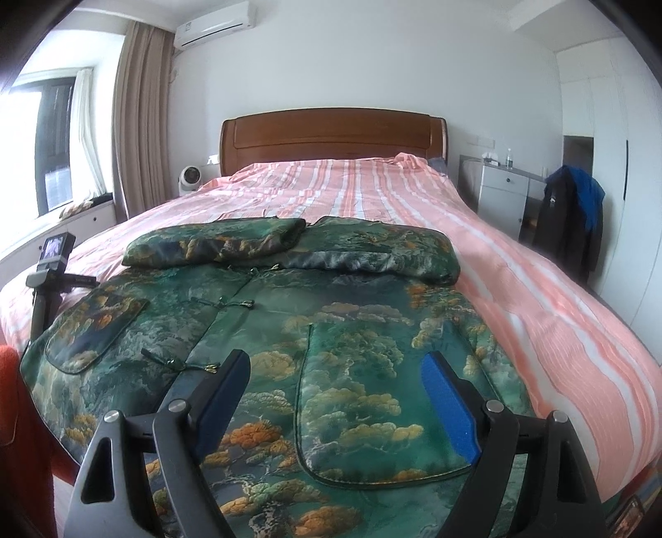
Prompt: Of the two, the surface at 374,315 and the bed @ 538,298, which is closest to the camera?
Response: The surface at 374,315.

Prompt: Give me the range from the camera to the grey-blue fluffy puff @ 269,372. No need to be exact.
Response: Grey-blue fluffy puff not found.

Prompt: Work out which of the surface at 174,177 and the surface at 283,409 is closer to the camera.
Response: The surface at 283,409.

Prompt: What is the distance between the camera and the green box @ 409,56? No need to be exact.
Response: Not visible.

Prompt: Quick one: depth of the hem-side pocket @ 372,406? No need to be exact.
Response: 157 mm.

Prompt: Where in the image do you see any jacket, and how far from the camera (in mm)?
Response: 331,331, 222 mm

